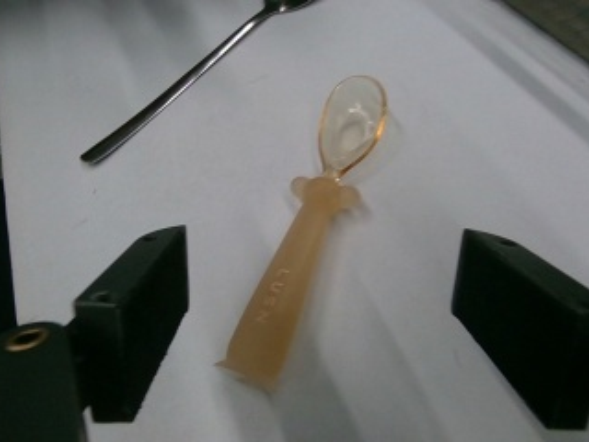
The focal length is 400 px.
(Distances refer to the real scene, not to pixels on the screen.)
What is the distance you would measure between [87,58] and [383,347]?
22.2 centimetres

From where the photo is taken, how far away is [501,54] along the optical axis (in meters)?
0.195

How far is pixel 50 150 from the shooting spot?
7.49 inches

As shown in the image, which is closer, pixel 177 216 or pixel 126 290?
pixel 126 290

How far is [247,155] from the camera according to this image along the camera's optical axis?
17.7cm

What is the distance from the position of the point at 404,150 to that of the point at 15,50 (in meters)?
0.236

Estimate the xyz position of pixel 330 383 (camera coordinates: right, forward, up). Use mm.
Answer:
(11, 127, -52)

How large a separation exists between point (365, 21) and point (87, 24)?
0.555 ft

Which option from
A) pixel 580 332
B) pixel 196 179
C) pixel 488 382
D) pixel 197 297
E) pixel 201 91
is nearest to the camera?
pixel 580 332

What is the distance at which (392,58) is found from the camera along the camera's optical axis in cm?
20.1

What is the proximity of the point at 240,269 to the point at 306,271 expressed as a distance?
0.094 ft

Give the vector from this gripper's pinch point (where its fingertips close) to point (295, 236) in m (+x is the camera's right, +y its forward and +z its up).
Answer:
(-0.005, 0.028, 0.001)

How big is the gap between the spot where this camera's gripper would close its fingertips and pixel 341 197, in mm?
45

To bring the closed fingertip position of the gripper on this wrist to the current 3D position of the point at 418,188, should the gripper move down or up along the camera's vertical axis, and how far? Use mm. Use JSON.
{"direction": "up", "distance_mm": 19}

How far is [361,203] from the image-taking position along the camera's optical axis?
0.160m

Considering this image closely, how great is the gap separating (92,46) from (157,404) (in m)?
0.205

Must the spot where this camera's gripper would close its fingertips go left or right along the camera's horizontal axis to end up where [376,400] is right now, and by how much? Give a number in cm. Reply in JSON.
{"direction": "right", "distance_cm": 2.0}

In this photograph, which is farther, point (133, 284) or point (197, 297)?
point (197, 297)

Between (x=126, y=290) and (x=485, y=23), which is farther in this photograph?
(x=485, y=23)

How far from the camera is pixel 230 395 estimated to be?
0.418 ft

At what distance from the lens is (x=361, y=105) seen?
18.6 cm

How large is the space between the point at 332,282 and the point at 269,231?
32 millimetres

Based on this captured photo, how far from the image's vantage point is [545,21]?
7.60 inches

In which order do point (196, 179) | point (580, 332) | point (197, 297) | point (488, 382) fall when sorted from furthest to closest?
point (196, 179)
point (197, 297)
point (488, 382)
point (580, 332)

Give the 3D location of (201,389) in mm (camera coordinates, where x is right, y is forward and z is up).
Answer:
(-30, 129, -55)

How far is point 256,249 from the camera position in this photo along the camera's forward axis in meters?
0.153

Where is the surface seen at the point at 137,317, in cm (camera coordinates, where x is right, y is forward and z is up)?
(-2.7, 6.7, -1.6)
